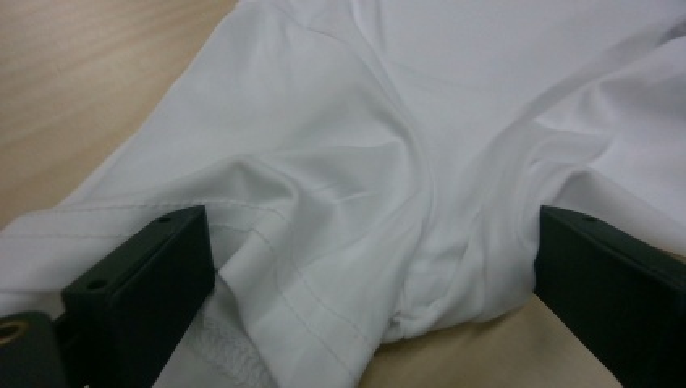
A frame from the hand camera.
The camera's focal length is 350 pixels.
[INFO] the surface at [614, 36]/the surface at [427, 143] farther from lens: the surface at [614, 36]
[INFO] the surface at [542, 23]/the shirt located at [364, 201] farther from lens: the surface at [542, 23]
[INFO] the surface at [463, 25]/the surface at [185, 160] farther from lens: the surface at [463, 25]
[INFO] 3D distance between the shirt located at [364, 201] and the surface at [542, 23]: 11.8 centimeters
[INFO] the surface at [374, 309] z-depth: 8.4 centimeters
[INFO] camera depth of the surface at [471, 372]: 9.6 centimeters
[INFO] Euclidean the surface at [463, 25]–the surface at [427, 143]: 6.9 centimeters
